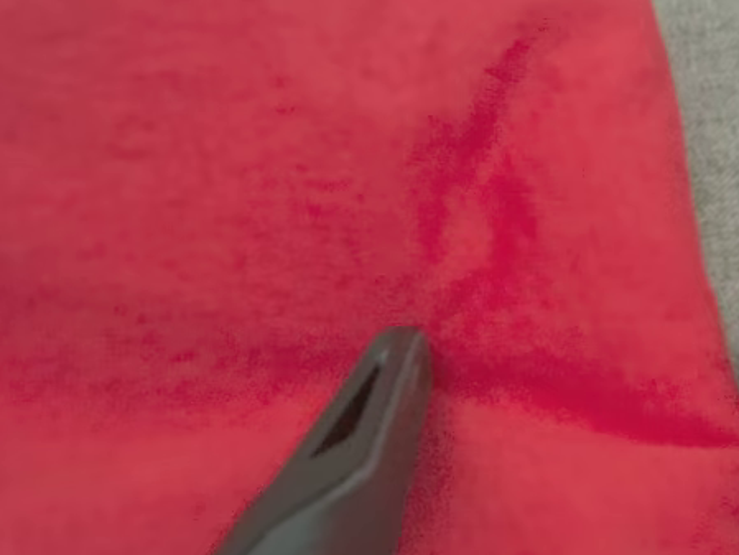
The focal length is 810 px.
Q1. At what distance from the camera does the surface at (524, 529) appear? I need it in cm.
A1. Around 8.9 centimeters.

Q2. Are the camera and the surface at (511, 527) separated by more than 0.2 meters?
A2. no

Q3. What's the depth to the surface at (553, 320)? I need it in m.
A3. Close to 0.099 meters.

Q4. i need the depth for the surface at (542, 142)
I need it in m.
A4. Roughly 0.108 meters from the viewpoint.

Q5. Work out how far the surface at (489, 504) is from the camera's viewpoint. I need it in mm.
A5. That's 93 millimeters.

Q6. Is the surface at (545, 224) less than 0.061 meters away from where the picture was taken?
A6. no

